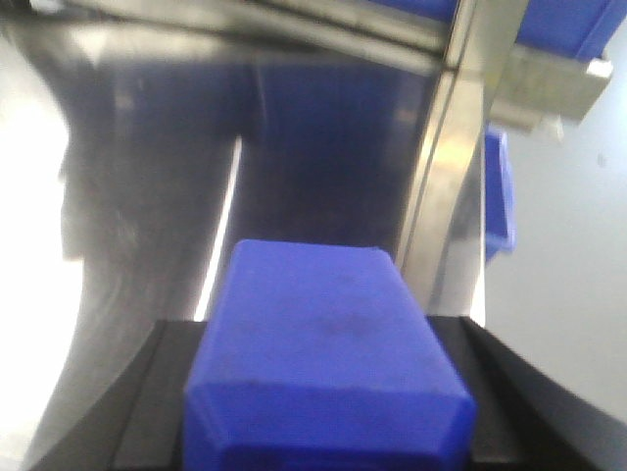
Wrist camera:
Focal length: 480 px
### From the camera, how far is the steel table @ (147,147)? A rough figure will do.
roughly 17 inches

### depth from camera for the spot at (277,323)
A rough figure will do.
roughly 3 inches

### What's the depth to the spot at (157,277)? A rough figure will do.
roughly 13 inches

### Check which of the spot at (242,175) and the spot at (146,290) is farther from the camera.
the spot at (242,175)

### The steel table @ (147,147) from the spot at (277,323), distance? A rough figure will do.
roughly 15 inches

### How far does the camera sit from the spot at (309,355)? A rough figure will do.
roughly 3 inches

